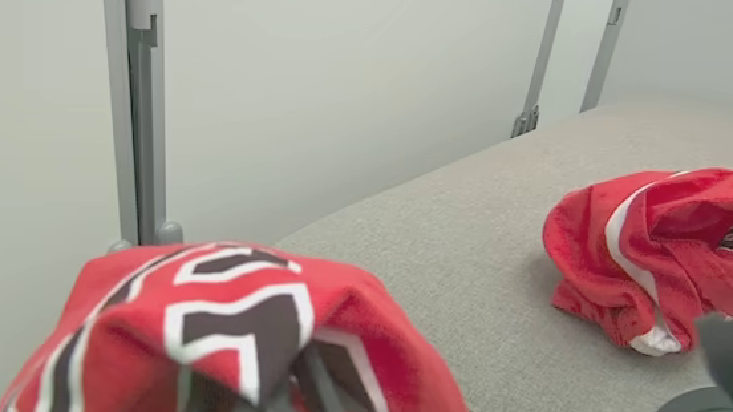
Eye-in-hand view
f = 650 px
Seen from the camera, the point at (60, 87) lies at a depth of 65 cm.
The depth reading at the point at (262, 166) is 95 cm.
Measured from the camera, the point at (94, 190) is 72 cm away.
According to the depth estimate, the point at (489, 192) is 72 cm from the camera.
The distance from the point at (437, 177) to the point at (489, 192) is 8 cm.
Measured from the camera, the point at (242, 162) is 92 cm away.
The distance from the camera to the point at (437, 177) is 78 cm.
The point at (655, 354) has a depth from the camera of 45 cm.
